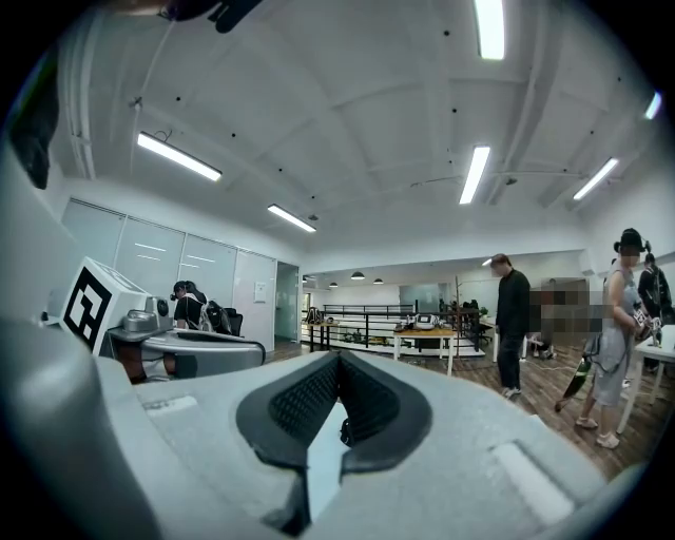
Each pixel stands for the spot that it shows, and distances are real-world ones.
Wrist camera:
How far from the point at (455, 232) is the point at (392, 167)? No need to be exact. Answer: 2.1 meters
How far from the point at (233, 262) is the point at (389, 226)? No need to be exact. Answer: 3.7 meters
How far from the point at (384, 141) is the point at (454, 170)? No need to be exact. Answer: 1.5 meters
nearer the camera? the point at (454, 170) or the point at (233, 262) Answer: The point at (454, 170)
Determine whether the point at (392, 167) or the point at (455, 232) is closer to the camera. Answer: The point at (392, 167)
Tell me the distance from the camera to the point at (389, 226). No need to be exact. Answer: 3.9 meters
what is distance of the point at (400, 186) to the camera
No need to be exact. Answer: 3.0 meters
